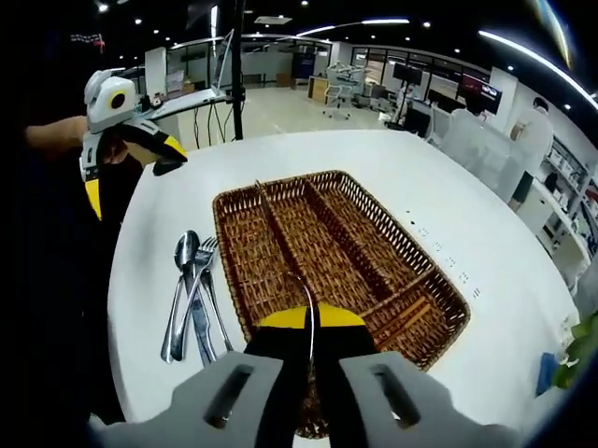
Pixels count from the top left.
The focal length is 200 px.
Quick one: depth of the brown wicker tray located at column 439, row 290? It's about 229 millimetres away.
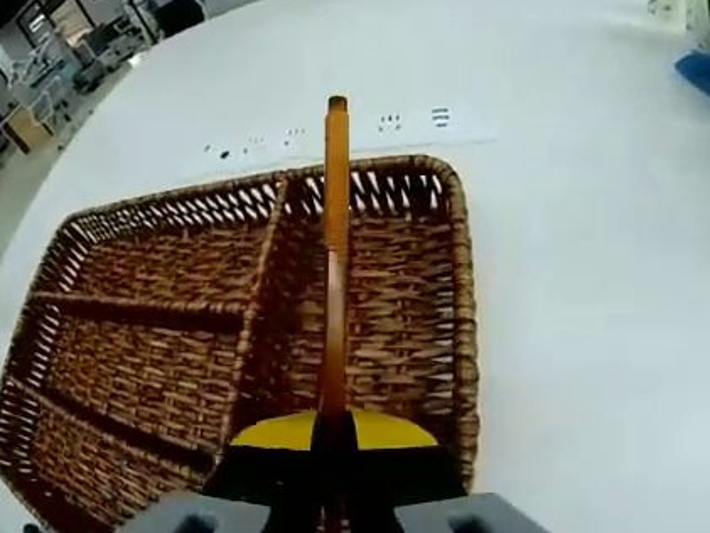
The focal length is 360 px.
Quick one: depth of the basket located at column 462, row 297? It's about 135 millimetres away.
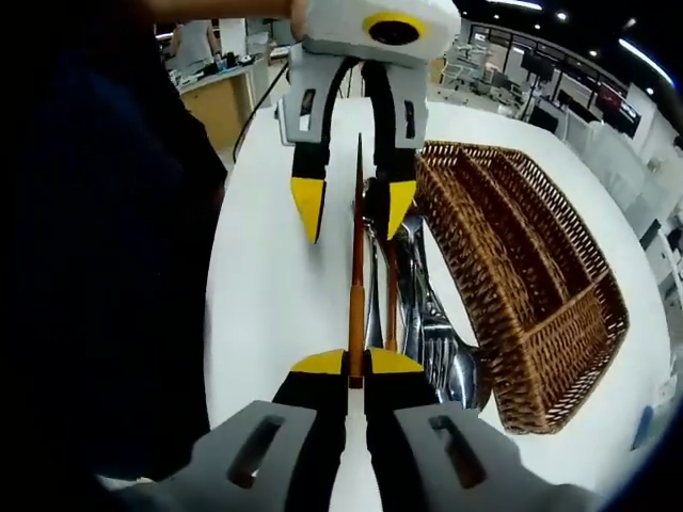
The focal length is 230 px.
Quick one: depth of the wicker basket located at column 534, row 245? It's about 180 millimetres away.
